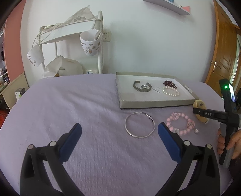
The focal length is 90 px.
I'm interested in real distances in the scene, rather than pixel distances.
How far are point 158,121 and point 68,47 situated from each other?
797 millimetres

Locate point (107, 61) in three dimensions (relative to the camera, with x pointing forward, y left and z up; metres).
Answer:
(0.709, 0.101, 0.305)

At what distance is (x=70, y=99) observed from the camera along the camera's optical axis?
247 millimetres

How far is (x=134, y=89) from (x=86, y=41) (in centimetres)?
26.9

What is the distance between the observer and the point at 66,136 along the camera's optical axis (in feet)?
0.238

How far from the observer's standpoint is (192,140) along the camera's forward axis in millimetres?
153

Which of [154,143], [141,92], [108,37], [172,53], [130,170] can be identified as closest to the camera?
[130,170]

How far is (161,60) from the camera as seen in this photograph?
733 millimetres

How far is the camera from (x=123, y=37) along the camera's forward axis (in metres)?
0.601

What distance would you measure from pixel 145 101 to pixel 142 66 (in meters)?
0.626

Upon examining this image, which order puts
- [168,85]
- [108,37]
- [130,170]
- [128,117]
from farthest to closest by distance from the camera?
[108,37]
[168,85]
[128,117]
[130,170]

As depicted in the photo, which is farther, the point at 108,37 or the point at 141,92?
the point at 108,37

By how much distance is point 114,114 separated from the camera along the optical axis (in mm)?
214

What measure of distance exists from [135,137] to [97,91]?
186mm

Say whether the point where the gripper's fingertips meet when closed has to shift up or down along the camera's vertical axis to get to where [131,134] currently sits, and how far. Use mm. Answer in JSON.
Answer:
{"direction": "down", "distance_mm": 37}

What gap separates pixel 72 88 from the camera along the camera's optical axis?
0.294 metres

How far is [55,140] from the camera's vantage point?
5.58 inches

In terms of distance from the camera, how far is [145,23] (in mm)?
534

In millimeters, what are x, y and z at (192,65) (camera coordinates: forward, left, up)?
(765, -827, 380)

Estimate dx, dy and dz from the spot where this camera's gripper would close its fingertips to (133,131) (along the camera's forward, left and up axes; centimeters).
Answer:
(5.0, -2.7, -3.4)

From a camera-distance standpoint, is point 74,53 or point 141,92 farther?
point 74,53

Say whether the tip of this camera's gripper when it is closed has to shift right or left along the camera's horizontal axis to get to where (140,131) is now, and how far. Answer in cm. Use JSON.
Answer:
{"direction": "right", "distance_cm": 4.3}

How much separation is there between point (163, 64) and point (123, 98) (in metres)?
0.709

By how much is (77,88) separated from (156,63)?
71.8cm

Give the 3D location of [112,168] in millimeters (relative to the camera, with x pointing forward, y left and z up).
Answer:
(118, 12, -114)

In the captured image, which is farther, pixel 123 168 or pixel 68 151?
pixel 123 168

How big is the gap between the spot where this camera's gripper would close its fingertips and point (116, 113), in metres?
0.088
